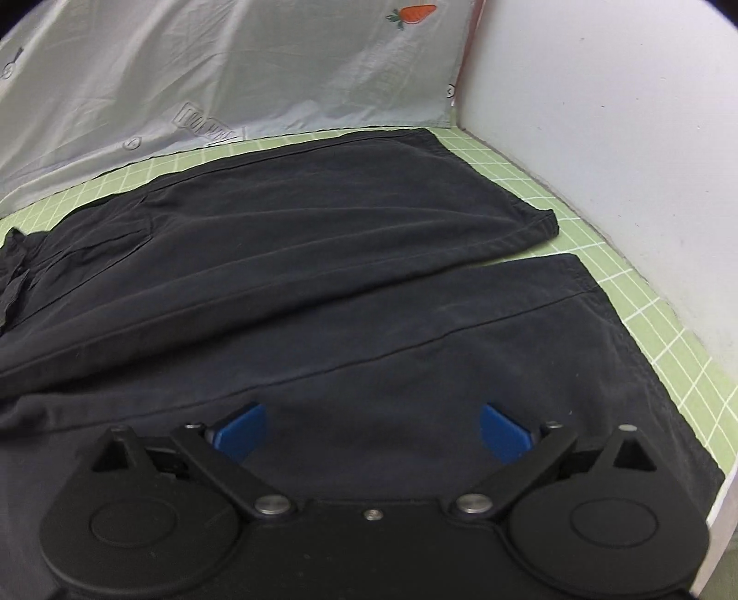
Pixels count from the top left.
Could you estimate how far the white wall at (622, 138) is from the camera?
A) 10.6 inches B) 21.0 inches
A
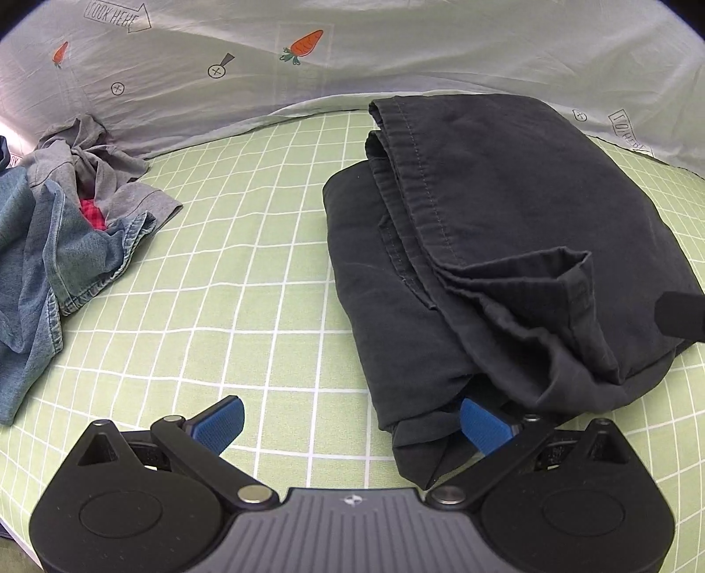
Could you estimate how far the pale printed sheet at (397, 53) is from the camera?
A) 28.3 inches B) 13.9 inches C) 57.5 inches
B
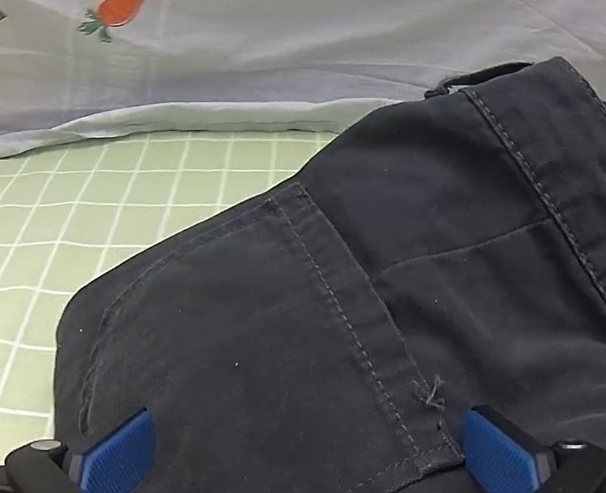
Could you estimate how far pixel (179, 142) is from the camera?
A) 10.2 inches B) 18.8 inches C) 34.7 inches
B
